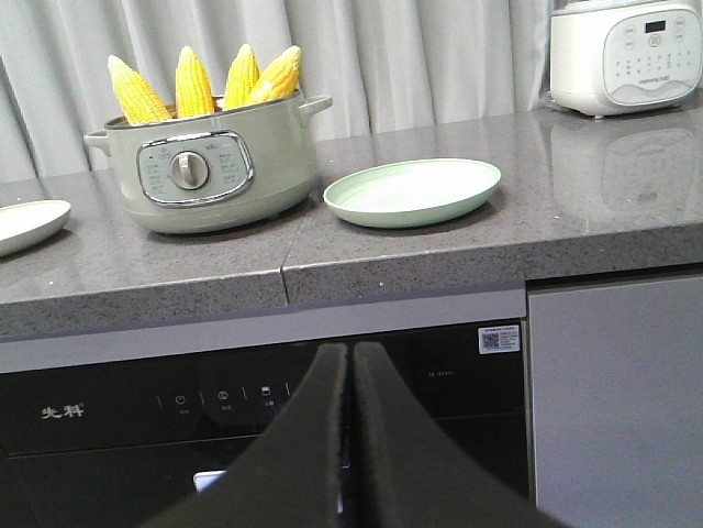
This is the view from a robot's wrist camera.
[request] Camera distance of the pot seen at (203, 164)? No need to be exact.
[reply] 22 inches
[request] Camera distance of the corn seen at (193, 90)? No need to be exact.
[reply] 29 inches
[request] Camera distance of the spot at pixel (226, 124)? No need to be exact.
[reply] 23 inches
[request] Camera distance of the spot at pixel (434, 358)? No need to be exact.
[reply] 22 inches
[request] Camera distance of the spot at pixel (601, 402)? No need to be exact.
[reply] 22 inches
[request] Camera distance of the spot at pixel (606, 375)? No need to be exact.
[reply] 22 inches
[request] If you measured from the camera, would the spot at pixel (93, 80) or the spot at pixel (135, 243) be closer?
[reply] The spot at pixel (135, 243)
